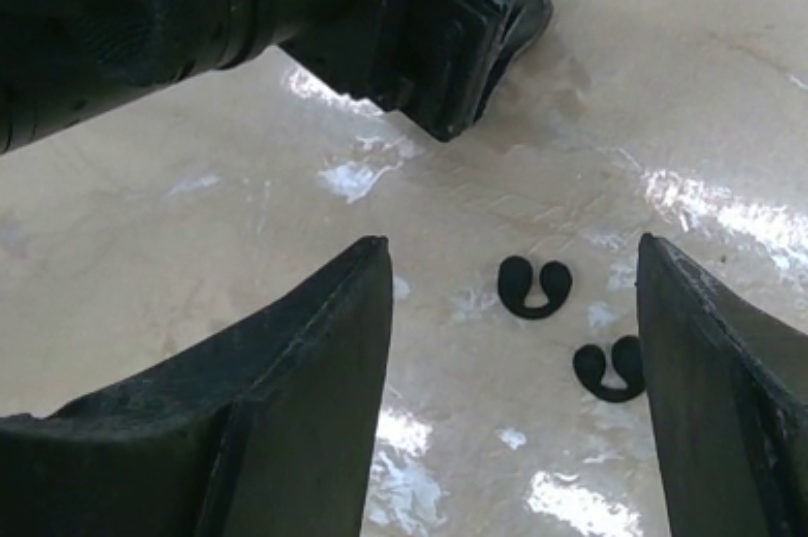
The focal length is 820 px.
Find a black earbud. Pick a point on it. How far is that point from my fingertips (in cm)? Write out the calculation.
Where the fingertips would meet: at (510, 255), depth ≈ 14.9 cm
Black earbud: at (513, 273), depth ≈ 29.7 cm
Ahead = object depth - fingertip depth = 29.7 - 14.9 = 14.8 cm
Right of the fingertips ≈ 0.0 cm
Down from the fingertips ≈ 2.5 cm
Distance = √(ahead² + right² + down²) = √(14.8² + 0.0² + 2.5²) = 15.0 cm
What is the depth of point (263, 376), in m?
0.082
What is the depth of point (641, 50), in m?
0.312
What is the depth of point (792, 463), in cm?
6.4
